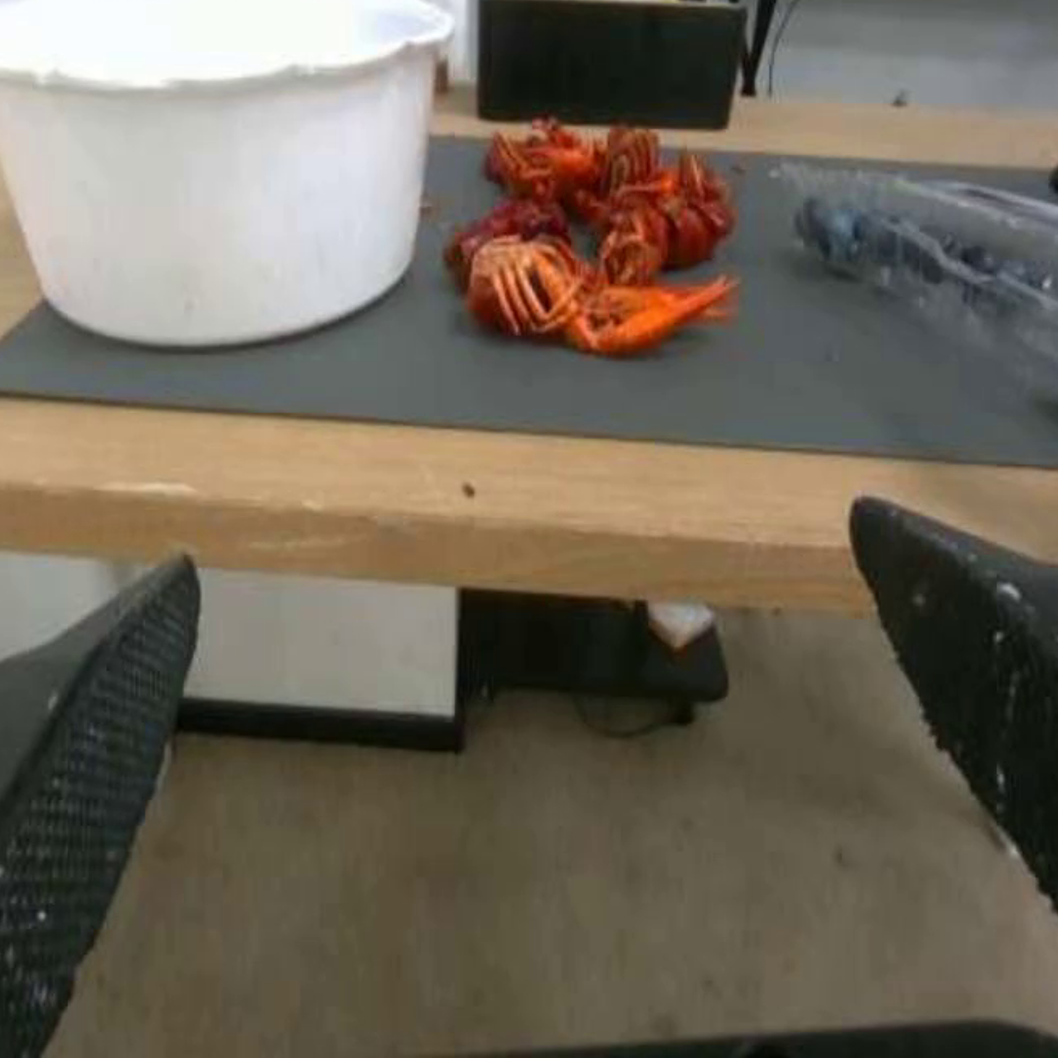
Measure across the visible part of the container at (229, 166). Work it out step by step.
Actual size ≈ 18.3 cm
Endpoints: (3, 171), (422, 163)
Size in the image = √((422 - 3)² + (171 - 163)²) = 419 px
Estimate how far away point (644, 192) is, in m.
0.457
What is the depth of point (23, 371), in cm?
34.1
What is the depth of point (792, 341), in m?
0.373
